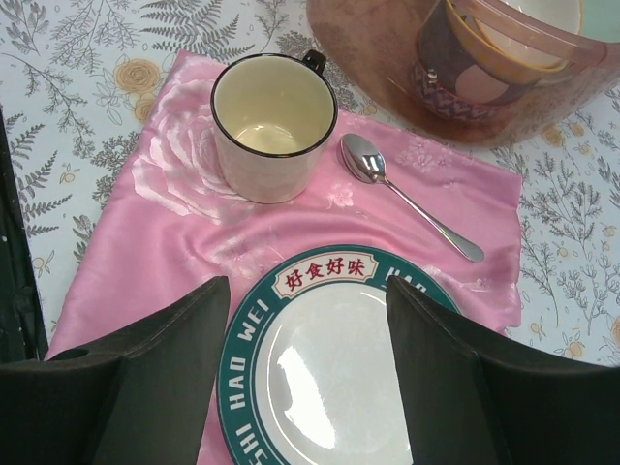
### In a straight line, how far is the cream cup at <274, 107> from the fingertips? In centimetres, please. Just the number.
21.7

### Side offset from my fingertips to the spoon at <364, 160>? In centimetres, please.
5.0 right

### How much farther forward along the approach axis is the spoon at <364, 160> than the fingertips? In centimetres, please. Just the number.
19.4

### how far from the lettered plate at <308, 394> are the gripper tips right now
In centimetres, please. Just the number.
16.2

